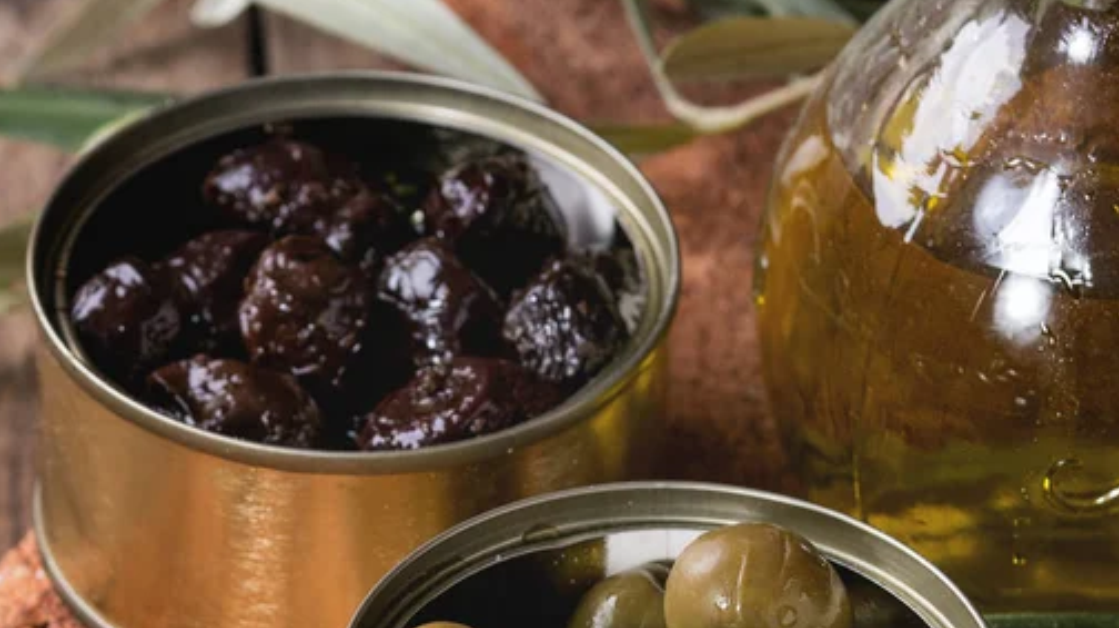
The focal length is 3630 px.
Can you estimate how far the spot at pixel (x=112, y=223) is from the black olive at pixel (x=456, y=404) (centimeters)?

7.5cm.

what is distance of the black olive at pixel (x=456, y=404) to the camera
I need it in centimeters.

51.2cm.

Determine whether the spot at pixel (x=978, y=289) is positioned at a distance of less than 80cm from the camera. (yes/no)

Yes.

Would you say the spot at pixel (x=112, y=223) sits under 130cm away from the camera? (yes/no)

Yes.

Estimate depth: the spot at pixel (x=300, y=391). I need it in centimeters.

51.7cm.

I want to know how far the spot at pixel (x=978, y=289) is from the spot at pixel (x=545, y=478). I need it in centimeters.

6.7cm.

Compute the depth of the spot at pixel (x=545, y=478) in camera coordinates. I need it in centimeters.

51.1cm.

